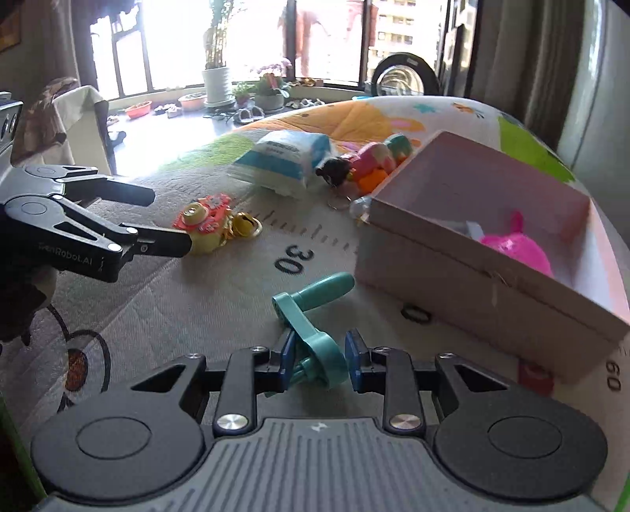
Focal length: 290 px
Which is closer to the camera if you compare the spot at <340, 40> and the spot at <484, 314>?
the spot at <484, 314>
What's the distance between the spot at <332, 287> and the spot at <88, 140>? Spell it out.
sixty-five inches
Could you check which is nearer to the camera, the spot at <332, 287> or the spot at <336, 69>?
the spot at <332, 287>
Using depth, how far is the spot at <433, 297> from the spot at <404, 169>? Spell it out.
four inches
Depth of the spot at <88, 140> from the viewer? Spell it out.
forty-two inches
